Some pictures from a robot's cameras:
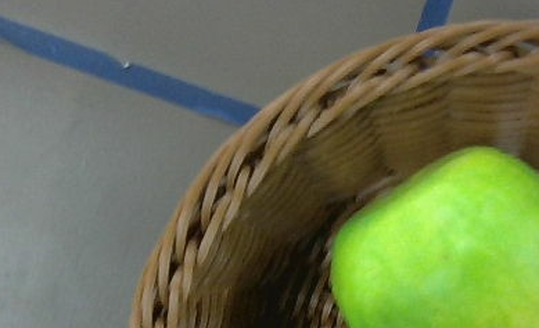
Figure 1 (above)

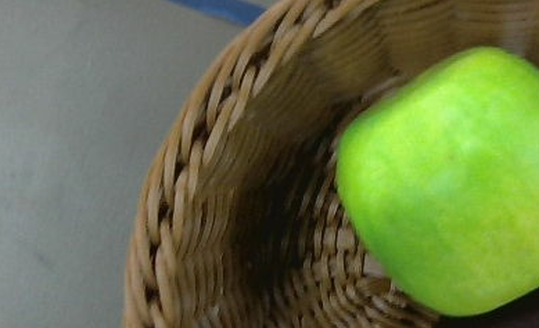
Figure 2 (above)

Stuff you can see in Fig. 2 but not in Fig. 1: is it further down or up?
down
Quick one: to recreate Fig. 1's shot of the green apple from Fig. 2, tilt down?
no
